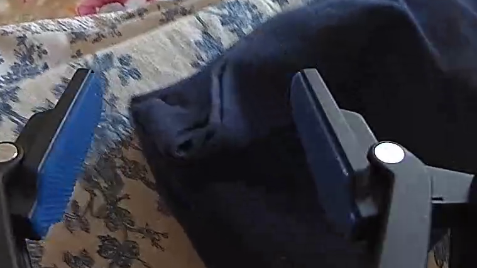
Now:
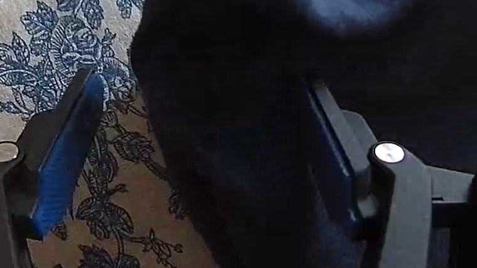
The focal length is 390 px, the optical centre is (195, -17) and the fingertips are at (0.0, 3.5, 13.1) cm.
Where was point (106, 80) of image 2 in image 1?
[113, 128]
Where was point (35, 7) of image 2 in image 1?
[60, 81]
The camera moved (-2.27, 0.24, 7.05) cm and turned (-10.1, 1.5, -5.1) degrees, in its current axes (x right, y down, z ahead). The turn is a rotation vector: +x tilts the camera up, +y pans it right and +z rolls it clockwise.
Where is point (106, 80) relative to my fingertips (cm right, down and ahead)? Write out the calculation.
Same point in image 1: (113, 128)
Lens distortion: too large to triangulate
Depth ≈ 14.4 cm
Right of the camera ≈ -3.4 cm
Down from the camera ≈ 3.8 cm
From the fingertips = (right, down, depth) − fingertips = (-3.4, 3.8, 14.4) − (0.0, 3.5, 13.1) = (-3.4, 0.3, 1.3) cm
Between the fingers? maybe
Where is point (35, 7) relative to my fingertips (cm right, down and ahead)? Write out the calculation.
Same point in image 1: (60, 81)
Lens distortion: too large to triangulate
Depth ≈ 15.9 cm
Right of the camera ≈ -6.9 cm
Down from the camera ≈ 1.1 cm
From the fingertips = (right, down, depth) − fingertips = (-6.9, 1.1, 15.9) − (0.0, 3.5, 13.1) = (-6.9, -2.4, 2.8) cm
Between the fingers? no
